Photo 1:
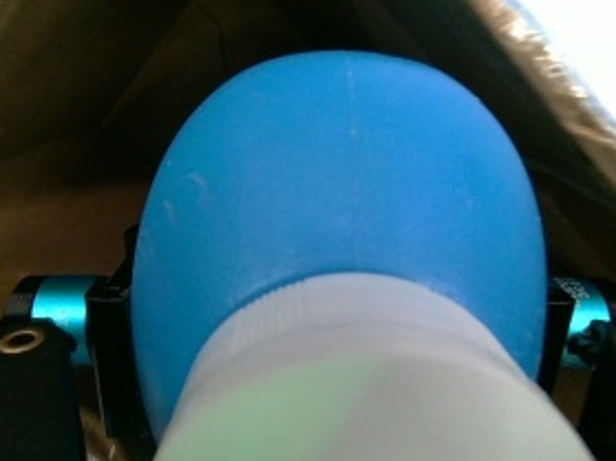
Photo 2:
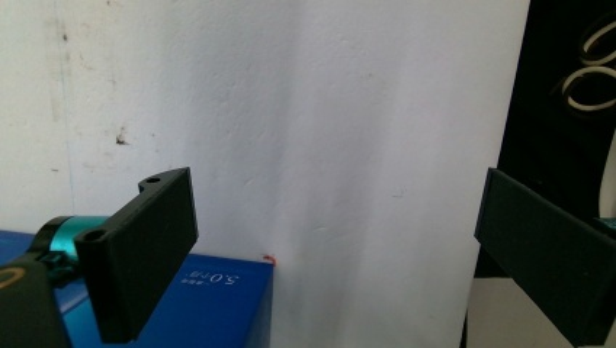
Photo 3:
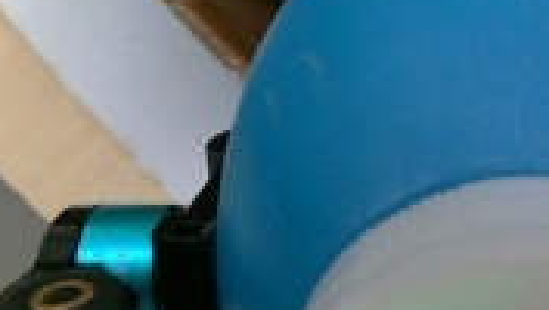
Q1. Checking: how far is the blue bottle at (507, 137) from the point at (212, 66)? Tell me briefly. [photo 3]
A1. 32.4 centimetres

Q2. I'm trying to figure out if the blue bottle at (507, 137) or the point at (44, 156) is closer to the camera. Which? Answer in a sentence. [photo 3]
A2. It's the blue bottle at (507, 137).

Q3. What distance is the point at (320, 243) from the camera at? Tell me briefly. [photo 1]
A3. Depth: 7.8 centimetres.

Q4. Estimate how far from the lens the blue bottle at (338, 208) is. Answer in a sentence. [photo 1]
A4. It's 8.0 centimetres away.

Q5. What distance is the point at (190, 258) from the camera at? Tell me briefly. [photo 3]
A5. Maybe 10.0 centimetres.

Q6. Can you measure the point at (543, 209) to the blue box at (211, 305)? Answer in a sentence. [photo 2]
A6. I get 16.5 centimetres.

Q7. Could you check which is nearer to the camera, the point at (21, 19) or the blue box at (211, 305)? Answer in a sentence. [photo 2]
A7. The closer one is the blue box at (211, 305).

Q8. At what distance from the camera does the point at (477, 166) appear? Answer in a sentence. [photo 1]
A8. It's about 8.7 centimetres away.

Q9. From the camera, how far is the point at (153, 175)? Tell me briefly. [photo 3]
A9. Around 41.9 centimetres.

